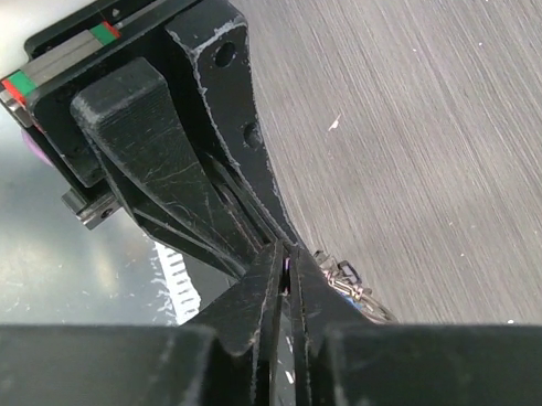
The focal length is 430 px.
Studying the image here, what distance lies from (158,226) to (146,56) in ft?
0.282

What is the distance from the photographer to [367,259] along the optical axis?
1.496 ft

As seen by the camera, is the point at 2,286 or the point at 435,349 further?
the point at 2,286

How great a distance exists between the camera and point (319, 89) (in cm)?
49.8

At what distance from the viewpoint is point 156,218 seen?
0.170 meters

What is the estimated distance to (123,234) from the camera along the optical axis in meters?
0.510

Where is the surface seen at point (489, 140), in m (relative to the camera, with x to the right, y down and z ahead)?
(0.235, -0.067, 0.452)

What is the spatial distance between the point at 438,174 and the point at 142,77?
41.0 cm

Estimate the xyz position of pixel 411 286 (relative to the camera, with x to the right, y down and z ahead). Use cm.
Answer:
(14.6, 8.7, 44.3)

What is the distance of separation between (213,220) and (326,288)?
0.055 metres

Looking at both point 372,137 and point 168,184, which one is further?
point 372,137

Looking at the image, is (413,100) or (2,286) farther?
(2,286)

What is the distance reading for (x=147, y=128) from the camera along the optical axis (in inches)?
4.33

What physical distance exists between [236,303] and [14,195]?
1.804 feet

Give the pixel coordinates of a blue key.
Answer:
(360, 300)

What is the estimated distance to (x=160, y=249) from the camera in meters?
0.498

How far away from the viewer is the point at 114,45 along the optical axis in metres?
0.108

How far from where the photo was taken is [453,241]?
0.442 m
